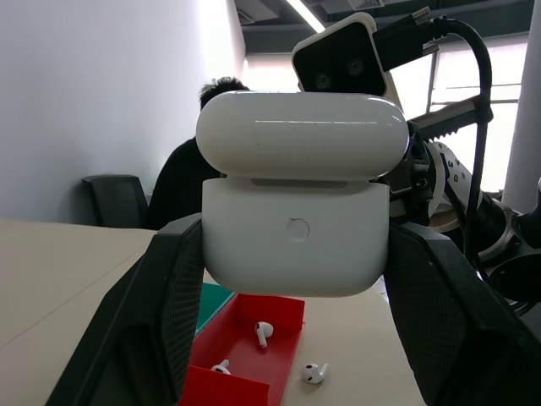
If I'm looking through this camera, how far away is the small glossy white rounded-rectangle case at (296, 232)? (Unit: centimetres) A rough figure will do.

9 centimeters

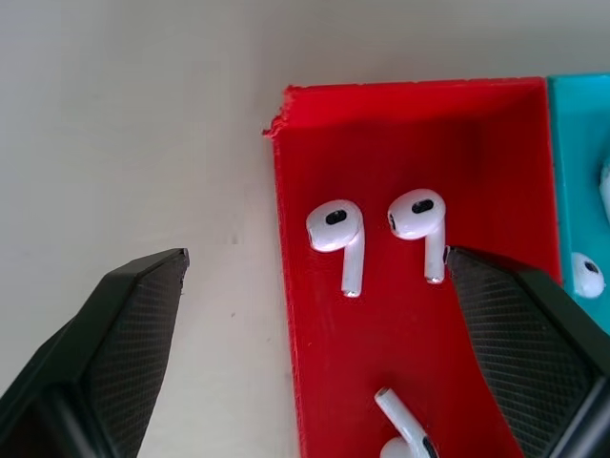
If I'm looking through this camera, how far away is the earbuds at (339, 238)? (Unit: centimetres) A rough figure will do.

14 centimeters

